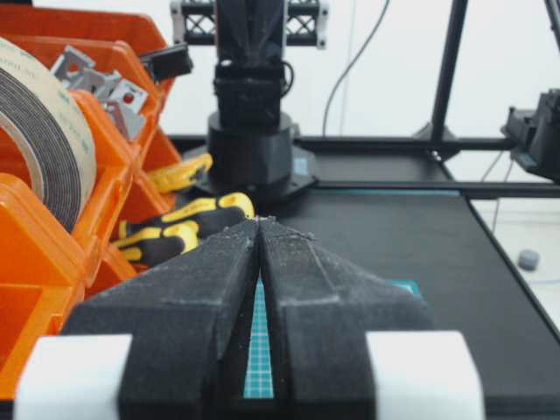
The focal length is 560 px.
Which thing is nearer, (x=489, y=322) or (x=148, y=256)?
(x=148, y=256)

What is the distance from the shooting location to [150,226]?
0.415 metres

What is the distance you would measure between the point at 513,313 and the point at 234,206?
1.180 feet

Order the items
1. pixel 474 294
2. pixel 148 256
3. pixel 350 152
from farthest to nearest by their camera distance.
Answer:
pixel 350 152 → pixel 474 294 → pixel 148 256

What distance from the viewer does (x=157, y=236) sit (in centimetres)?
39.9

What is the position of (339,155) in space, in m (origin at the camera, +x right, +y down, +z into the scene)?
(0.122, -0.089, 0.968)

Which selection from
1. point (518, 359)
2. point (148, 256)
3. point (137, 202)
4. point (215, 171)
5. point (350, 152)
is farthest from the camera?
point (350, 152)

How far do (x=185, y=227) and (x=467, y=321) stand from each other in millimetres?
340

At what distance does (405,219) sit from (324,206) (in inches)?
4.46

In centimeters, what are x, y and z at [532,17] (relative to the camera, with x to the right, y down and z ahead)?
(85.6, -61.5, 180.1)

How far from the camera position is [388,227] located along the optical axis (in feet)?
2.431

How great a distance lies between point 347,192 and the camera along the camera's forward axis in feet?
2.712

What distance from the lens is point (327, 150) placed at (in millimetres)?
986

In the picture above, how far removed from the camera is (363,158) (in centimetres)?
96.0

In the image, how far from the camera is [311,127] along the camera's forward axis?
1904 millimetres

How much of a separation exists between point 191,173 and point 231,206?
10.1 cm

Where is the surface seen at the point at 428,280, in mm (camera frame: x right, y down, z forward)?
(183, 85, 642)

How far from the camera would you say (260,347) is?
0.535m

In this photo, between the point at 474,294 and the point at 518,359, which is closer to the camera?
the point at 518,359

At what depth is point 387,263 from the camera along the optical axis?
2.190 feet

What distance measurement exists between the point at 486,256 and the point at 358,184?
22.8cm

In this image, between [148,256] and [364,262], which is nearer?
[148,256]

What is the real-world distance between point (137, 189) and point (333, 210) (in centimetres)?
38.7
